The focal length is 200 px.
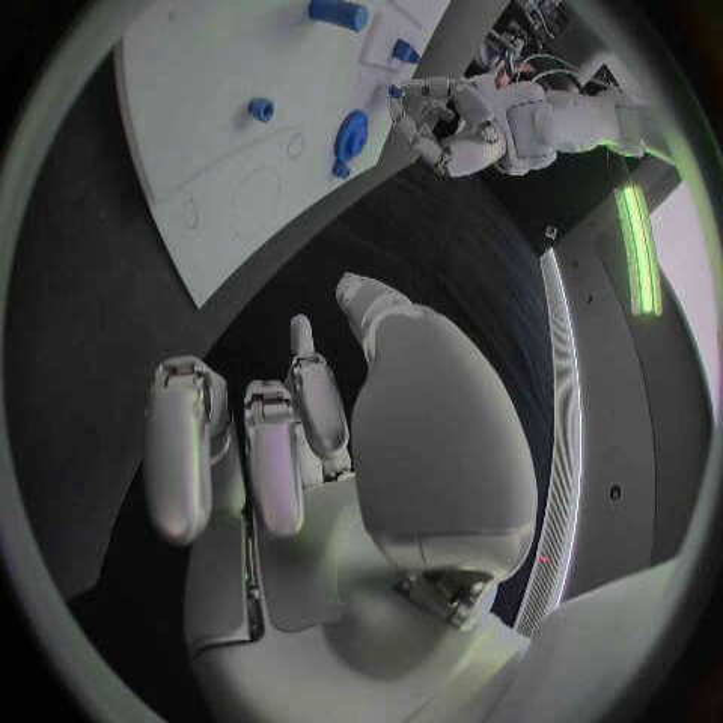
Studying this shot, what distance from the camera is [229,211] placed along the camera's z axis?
0.14 meters

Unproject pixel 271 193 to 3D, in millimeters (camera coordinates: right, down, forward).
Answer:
(-88, -140, 174)

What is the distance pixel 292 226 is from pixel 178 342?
20.3 cm

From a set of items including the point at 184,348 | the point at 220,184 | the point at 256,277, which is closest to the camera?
the point at 220,184

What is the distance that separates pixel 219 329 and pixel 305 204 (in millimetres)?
181

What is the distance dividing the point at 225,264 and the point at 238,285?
6.1cm

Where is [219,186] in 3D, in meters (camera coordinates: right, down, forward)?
(-0.106, -0.108, 0.113)

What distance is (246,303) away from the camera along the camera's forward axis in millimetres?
275

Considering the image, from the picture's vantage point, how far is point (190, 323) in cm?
17.9

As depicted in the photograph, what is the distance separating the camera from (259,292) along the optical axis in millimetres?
293

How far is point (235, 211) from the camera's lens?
14.7cm

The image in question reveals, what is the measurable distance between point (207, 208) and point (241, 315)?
0.17 m

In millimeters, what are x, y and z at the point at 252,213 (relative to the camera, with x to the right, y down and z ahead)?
(-104, -119, 168)

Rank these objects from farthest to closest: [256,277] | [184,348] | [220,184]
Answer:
1. [256,277]
2. [184,348]
3. [220,184]

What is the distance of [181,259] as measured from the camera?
11.9 centimetres

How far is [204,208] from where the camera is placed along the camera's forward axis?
11.3 centimetres

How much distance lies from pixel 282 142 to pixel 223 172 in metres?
0.06

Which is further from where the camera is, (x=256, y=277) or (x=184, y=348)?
(x=256, y=277)

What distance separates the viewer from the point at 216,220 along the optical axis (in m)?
0.13

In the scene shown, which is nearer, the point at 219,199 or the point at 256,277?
the point at 219,199

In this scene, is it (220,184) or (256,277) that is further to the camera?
(256,277)

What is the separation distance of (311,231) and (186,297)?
0.24 meters

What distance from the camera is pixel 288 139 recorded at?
140 millimetres
